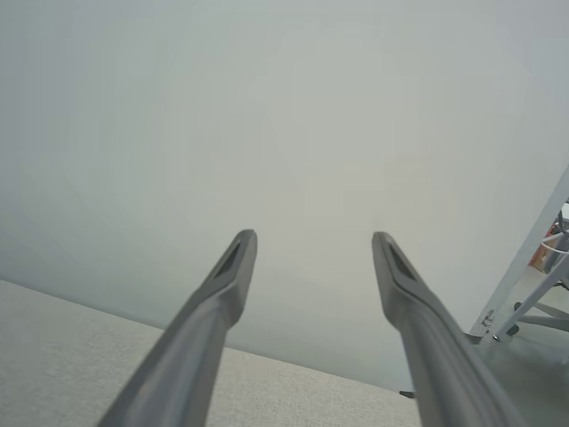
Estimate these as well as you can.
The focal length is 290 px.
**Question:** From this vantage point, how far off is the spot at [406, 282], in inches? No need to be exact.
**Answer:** Around 3 in

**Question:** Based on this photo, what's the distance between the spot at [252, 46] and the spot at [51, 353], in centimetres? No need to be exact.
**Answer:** Around 41 cm

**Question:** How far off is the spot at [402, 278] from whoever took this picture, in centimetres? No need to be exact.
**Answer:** Around 8 cm

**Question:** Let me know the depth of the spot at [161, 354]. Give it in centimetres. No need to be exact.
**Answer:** Around 6 cm

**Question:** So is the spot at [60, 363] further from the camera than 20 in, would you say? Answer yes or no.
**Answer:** No

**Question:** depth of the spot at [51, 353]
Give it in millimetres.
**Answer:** Around 320 mm

